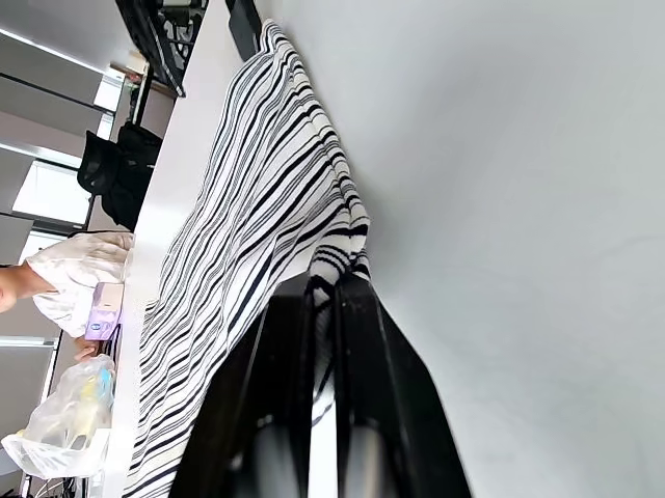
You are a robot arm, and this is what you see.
The spot at pixel (650, 403) has a depth from the camera of 0.060 metres.
The spot at pixel (478, 65) has a depth from the camera of 0.106 metres.
The spot at pixel (562, 140) has a depth from the camera of 0.082 metres.
The spot at pixel (289, 34) has a depth from the camera of 0.242 metres.
